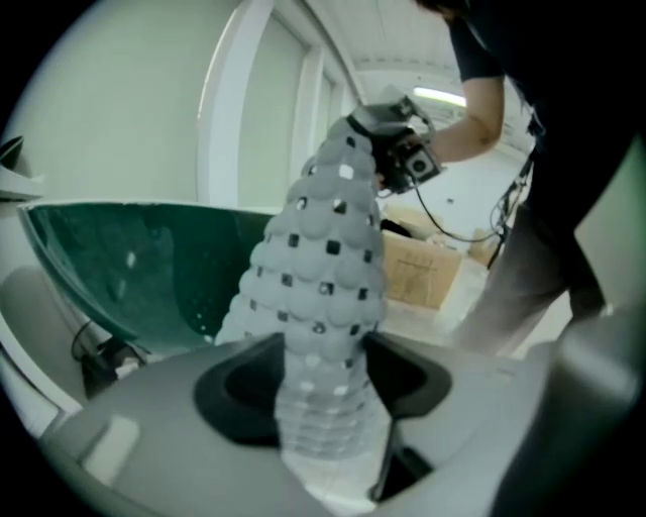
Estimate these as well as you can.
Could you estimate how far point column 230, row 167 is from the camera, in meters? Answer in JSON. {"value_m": 0.773}
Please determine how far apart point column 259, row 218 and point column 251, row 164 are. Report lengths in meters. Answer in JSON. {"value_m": 1.169}
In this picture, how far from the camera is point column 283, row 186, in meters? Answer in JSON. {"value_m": 1.472}
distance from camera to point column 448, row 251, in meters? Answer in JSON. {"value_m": 0.790}
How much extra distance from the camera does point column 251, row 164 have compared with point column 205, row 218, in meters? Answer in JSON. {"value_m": 0.885}
